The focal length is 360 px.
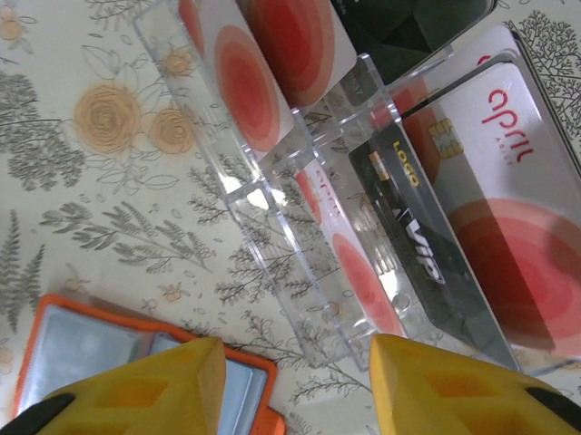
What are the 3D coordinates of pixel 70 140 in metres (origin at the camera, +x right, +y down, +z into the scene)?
(-0.134, -0.046, 0.211)

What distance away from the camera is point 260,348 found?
0.702 ft

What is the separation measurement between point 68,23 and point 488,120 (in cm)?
23.3

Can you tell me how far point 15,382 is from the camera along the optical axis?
0.227 meters

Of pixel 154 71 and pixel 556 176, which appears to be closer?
pixel 556 176

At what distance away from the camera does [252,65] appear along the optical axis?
0.454 ft

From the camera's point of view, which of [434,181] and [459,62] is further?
[434,181]

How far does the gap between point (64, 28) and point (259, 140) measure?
0.148 metres

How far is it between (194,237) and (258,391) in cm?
9.8

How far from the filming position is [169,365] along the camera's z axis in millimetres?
74

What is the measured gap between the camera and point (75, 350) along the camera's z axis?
204mm

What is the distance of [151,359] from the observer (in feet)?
0.252

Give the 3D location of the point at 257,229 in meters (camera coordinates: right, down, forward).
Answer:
(-0.021, 0.007, 0.208)

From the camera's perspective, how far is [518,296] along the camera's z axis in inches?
4.28

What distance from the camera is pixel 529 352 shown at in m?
0.113

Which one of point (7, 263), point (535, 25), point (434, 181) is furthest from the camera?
point (7, 263)

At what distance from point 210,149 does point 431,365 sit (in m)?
0.169
